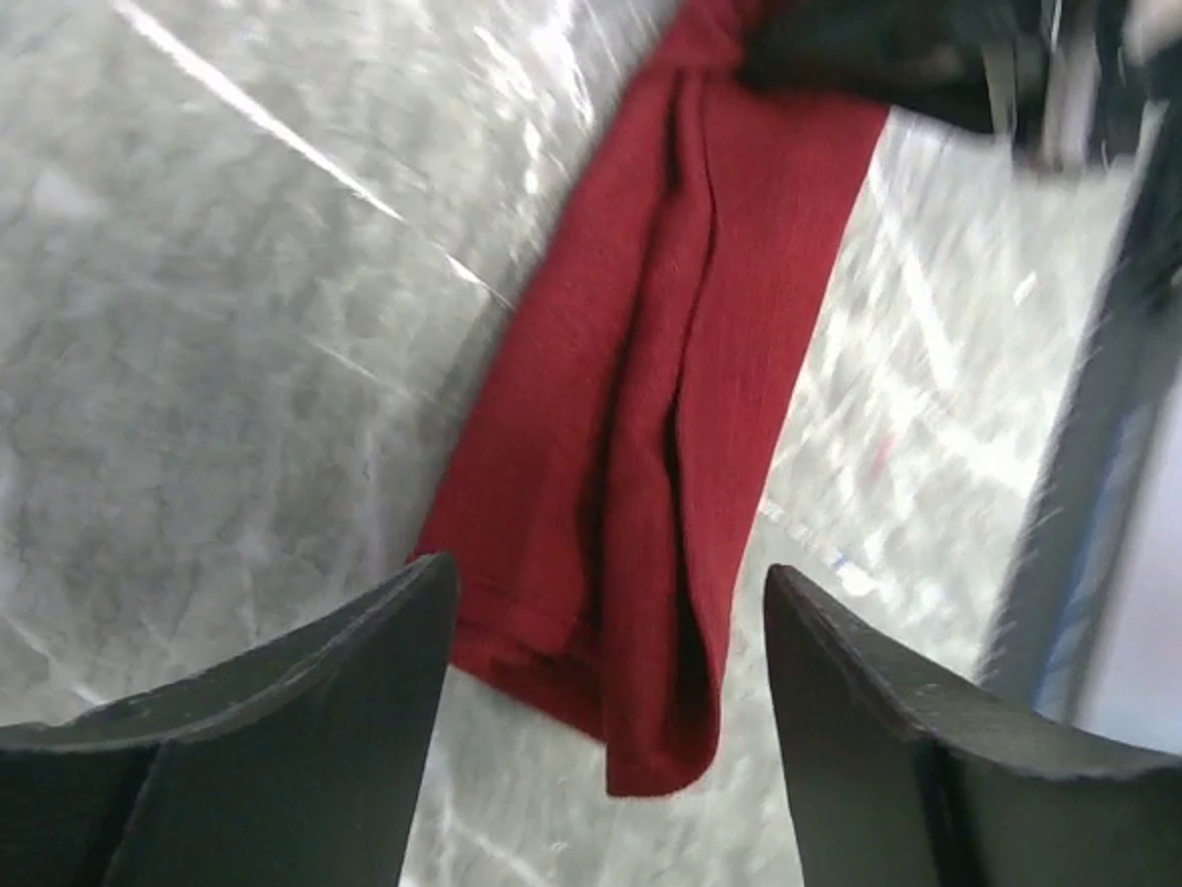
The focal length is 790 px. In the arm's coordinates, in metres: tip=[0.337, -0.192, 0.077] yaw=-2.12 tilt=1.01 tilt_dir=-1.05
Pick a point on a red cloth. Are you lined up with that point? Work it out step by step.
Red cloth: pixel (596, 503)
Where the gripper would land if lowered straight down: (490, 553)
Gap right in the picture ≈ 0.029 m
Gap up in the picture ≈ 0.012 m
Picture right, in the arm's axes = (cos(yaw), sin(yaw)) = (cos(-2.12), sin(-2.12)) = (-0.522, -0.853)
Picture up, in the arm's axes = (-sin(yaw), cos(yaw)) = (0.853, -0.522)
Move = gap right × picture right + gap up × picture up = 0.029 × (-0.522, -0.853) + 0.012 × (0.853, -0.522) = (-0.005, -0.031) m
New position = tip + move = (0.337, -0.192) + (-0.005, -0.031) = (0.332, -0.223) m
Length of the move = √((-0.005)² + (-0.031)²) = 0.031 m
Lined up (within 0.02 m)? 0.031 ≥ 0.02, so no
